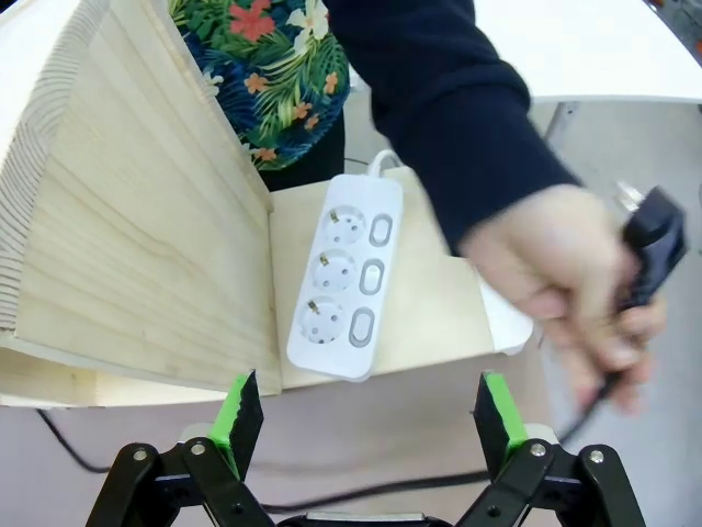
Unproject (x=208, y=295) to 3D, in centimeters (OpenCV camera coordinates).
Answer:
(-8.3, 1.3, 22.2)

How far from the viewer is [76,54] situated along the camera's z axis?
0.107 m

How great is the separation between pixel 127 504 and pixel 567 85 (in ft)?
2.229

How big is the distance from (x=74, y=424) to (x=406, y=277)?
0.449 meters

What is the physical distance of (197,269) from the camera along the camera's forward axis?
213mm

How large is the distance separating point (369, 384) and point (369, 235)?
0.148 meters

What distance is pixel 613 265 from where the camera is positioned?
0.493 feet

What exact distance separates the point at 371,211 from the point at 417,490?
0.873 ft

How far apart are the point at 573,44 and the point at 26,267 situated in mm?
776

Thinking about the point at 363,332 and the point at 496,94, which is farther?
the point at 363,332

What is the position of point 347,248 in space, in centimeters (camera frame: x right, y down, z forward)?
(-0.4, -2.1, 33.5)

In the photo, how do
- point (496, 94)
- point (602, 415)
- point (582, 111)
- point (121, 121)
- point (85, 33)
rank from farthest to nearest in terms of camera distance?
point (582, 111), point (602, 415), point (496, 94), point (121, 121), point (85, 33)

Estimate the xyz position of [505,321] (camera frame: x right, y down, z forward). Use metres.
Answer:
(0.135, 0.042, 0.331)

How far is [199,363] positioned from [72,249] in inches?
4.00

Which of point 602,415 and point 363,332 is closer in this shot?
point 363,332

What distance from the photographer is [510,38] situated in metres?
0.549

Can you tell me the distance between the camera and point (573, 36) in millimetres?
547

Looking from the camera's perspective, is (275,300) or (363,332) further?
(275,300)

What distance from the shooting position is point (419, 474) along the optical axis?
345mm

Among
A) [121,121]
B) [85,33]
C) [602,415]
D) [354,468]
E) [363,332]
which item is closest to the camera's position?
[85,33]

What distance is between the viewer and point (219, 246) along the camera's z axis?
25.2 centimetres

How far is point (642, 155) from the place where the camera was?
1418 millimetres

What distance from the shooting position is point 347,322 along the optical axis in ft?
1.022
